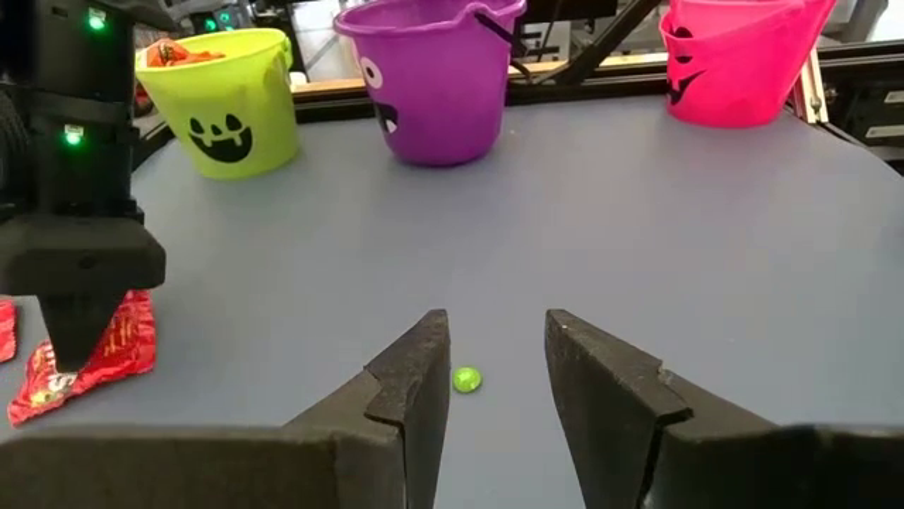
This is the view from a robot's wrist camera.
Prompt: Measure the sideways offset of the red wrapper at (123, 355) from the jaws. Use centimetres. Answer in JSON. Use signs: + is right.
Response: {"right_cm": -20.3}

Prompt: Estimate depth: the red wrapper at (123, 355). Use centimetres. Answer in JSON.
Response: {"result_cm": 26.3}

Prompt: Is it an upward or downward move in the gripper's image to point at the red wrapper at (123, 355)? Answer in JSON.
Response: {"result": "down"}

